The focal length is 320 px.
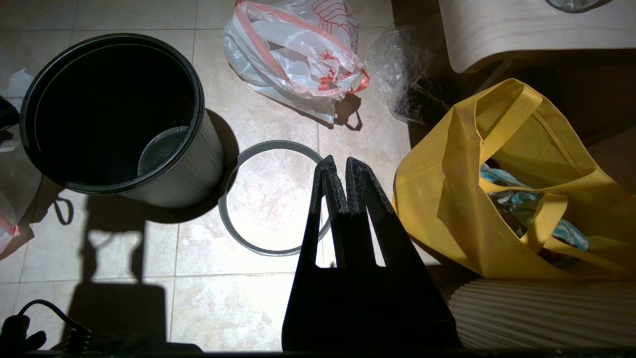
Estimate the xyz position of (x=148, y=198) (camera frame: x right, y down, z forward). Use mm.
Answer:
(-267, 27, 506)

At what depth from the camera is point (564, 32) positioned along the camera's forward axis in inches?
13.82

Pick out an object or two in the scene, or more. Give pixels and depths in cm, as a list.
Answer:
- soft yellow fabric bag [502, 199]: 52.1 cm

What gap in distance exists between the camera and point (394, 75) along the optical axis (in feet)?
2.514

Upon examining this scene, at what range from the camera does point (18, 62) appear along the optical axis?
755 millimetres

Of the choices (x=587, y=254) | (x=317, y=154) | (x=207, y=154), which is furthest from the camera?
(x=317, y=154)

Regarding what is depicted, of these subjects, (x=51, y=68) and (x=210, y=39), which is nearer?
(x=51, y=68)

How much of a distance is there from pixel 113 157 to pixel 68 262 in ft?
0.790

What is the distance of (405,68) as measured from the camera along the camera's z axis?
0.758 metres

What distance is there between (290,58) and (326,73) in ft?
0.301

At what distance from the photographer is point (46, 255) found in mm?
650

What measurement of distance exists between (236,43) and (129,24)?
33.7 cm

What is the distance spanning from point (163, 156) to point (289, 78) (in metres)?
0.334

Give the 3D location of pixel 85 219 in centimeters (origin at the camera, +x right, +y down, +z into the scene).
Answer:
(-48.8, 8.0, 67.2)

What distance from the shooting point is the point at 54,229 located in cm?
66.3

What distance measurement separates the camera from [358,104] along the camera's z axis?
2.517 feet

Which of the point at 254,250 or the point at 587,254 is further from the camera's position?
the point at 254,250

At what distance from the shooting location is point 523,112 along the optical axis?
0.398 meters
